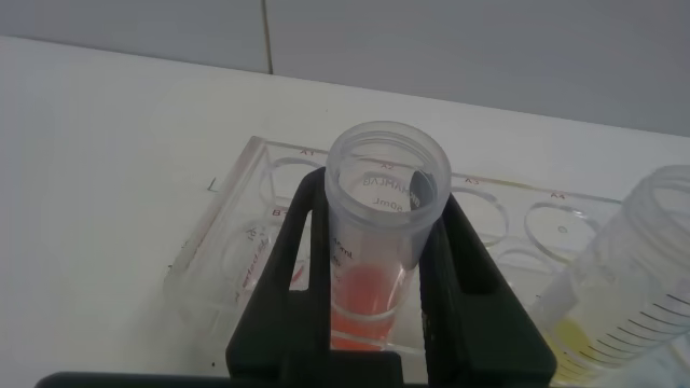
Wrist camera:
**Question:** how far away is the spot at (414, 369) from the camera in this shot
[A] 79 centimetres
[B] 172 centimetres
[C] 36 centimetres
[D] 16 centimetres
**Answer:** [D]

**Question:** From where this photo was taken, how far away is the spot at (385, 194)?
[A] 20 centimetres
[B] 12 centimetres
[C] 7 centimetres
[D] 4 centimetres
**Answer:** [B]

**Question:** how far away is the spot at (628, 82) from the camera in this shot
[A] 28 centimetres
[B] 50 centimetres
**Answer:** [A]

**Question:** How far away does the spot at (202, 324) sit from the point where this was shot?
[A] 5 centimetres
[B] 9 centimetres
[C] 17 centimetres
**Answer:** [C]

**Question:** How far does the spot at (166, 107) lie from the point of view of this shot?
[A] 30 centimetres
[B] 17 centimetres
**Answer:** [A]

